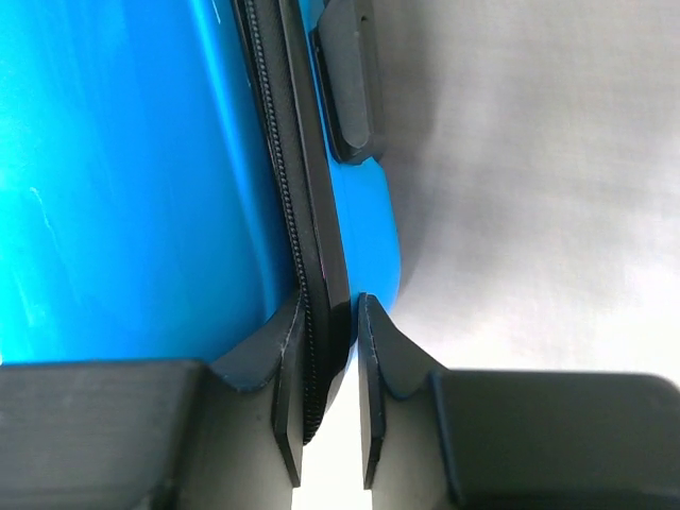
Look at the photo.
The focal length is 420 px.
Q1. From the camera, how far is the suitcase near <128, 159> in inches? Round it.
A1. Approximately 4 inches.

Q2. From the camera, how far is point <34, 286> in inches? Round it.
A2. Approximately 4 inches.

Q3. From the camera, how far is point <316, 415> in inches? Round it.
A3. Approximately 5 inches.

Q4. From the camera, how far is point <88, 341> in inches? Round it.
A4. Approximately 4 inches.

Q5. From the camera, how far is point <443, 63> in inches? Round it.
A5. Approximately 8 inches.

